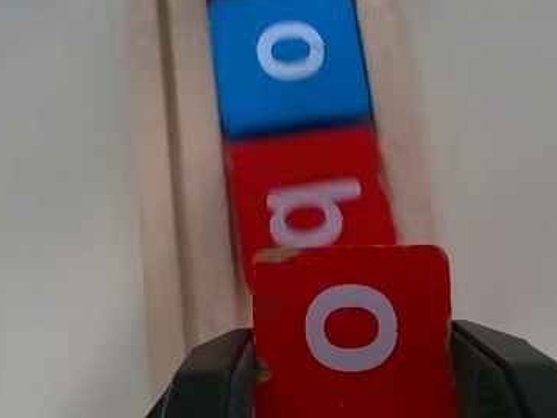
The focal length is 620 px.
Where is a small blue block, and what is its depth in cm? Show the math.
Position in the image: (287, 46)
Edge pixels: (215, 69), (361, 49)
Span in the image = √((361 − 215)² + (69 − 49)²) = 147 px
Physical span ≈ 2.8 cm
Depth = focal length × physical span / span in the image = 620 × 2.8 / 147 = 11.8 cm
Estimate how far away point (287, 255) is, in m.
0.092
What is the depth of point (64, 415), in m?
0.121
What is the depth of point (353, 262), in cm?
9.1
